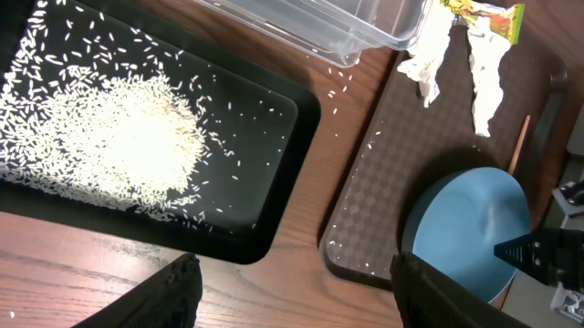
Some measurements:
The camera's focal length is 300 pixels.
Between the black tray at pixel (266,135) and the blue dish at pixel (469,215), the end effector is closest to the black tray.
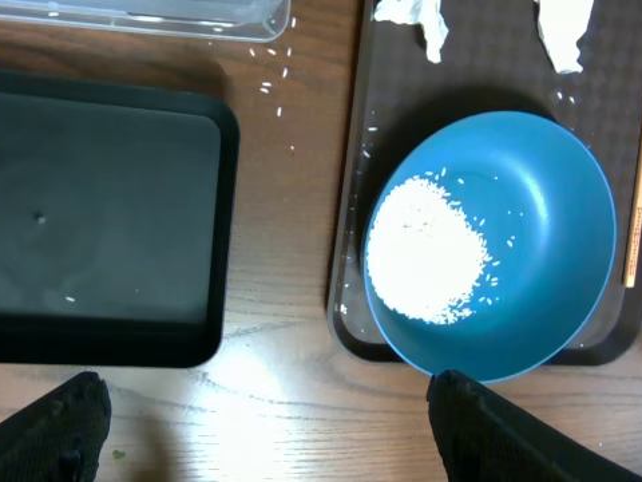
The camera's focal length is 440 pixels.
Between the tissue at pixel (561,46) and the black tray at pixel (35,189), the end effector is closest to the black tray.
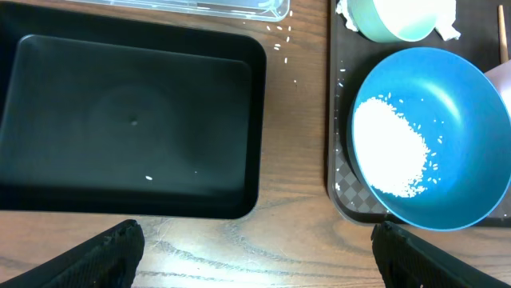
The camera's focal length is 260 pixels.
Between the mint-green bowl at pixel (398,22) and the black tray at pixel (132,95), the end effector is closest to the black tray.
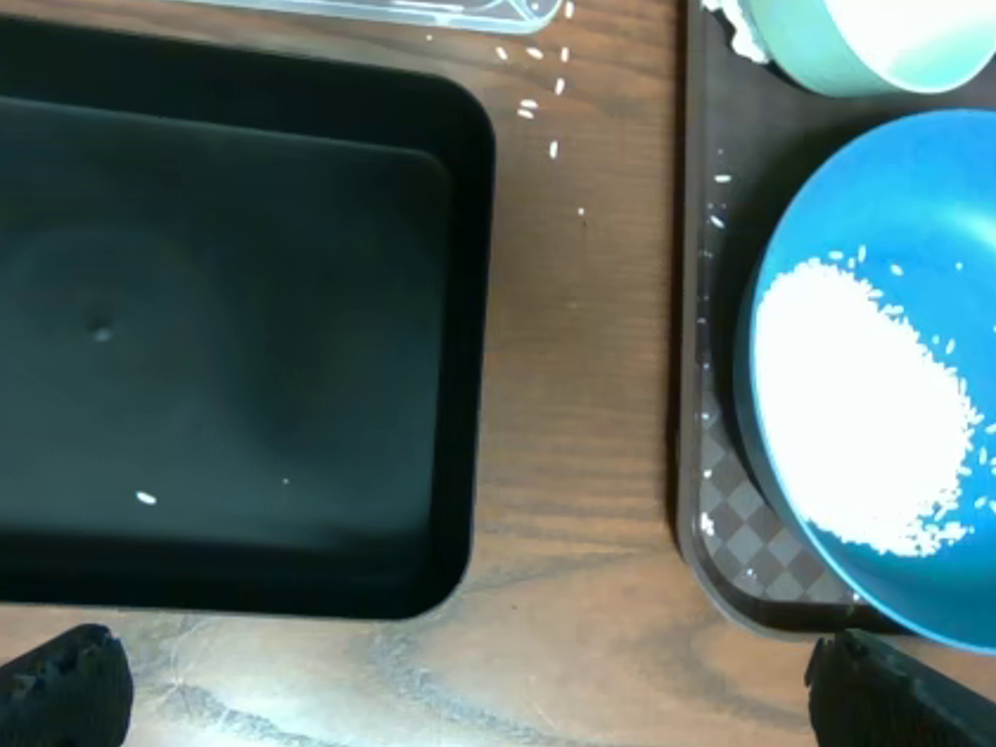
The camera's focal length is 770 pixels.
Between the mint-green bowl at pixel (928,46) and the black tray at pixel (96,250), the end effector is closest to the black tray.
